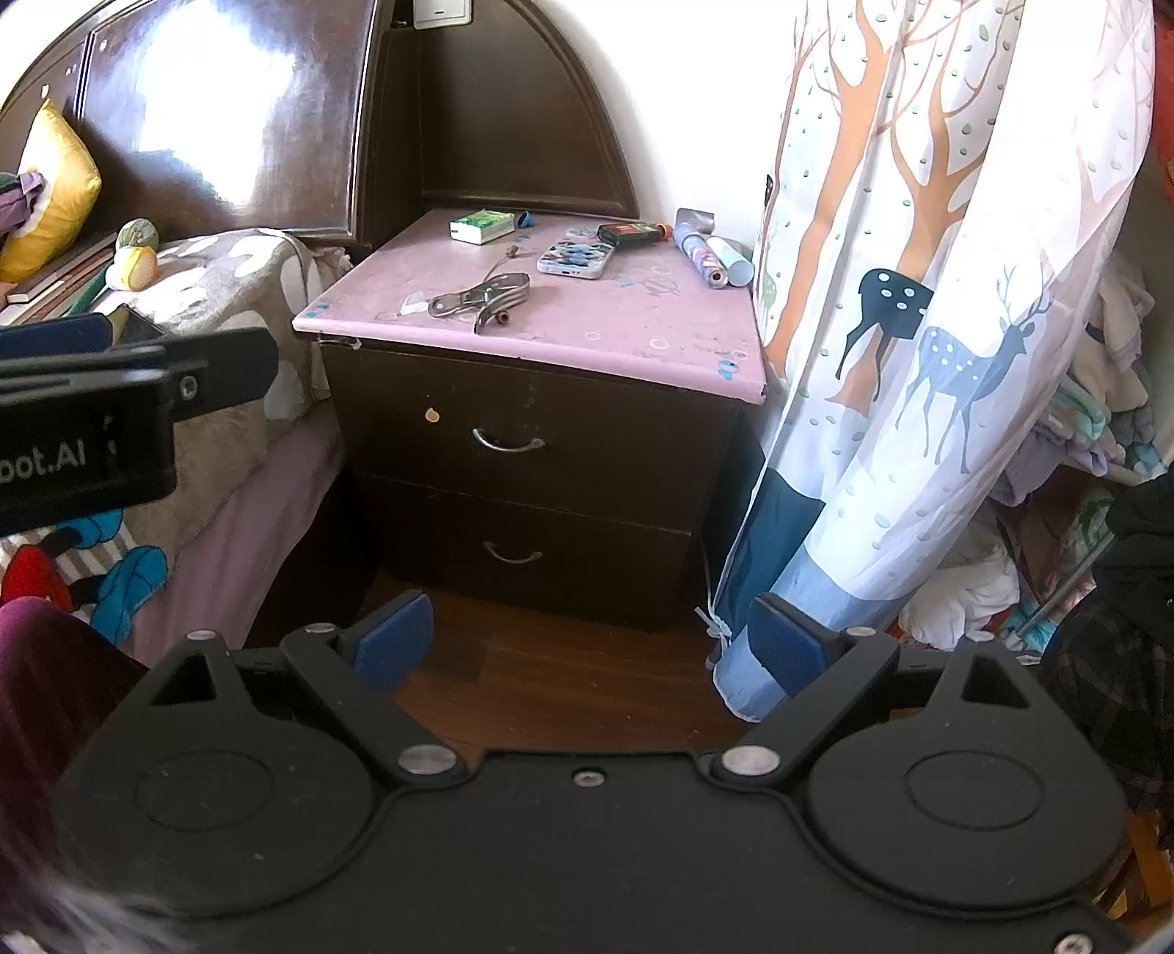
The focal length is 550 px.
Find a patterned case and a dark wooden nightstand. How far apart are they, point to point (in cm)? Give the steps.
Patterned case: at (574, 257), depth ≈ 60.6 cm
Dark wooden nightstand: at (624, 441), depth ≈ 55.0 cm
Gap in the image plane ≈ 22.8 cm
Depth gap = 60.6 − 55.0 = 5.6 cm
Distance = √(gap in the image plane² + depth gap²) = √(22.8² + 5.6²) = 23.5 cm
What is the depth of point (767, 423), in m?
0.53
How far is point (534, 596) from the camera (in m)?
0.78
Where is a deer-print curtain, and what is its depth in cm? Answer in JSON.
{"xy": [918, 331], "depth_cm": 34.7}
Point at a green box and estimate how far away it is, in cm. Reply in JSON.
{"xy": [481, 224], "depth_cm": 63.8}
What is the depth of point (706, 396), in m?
0.49
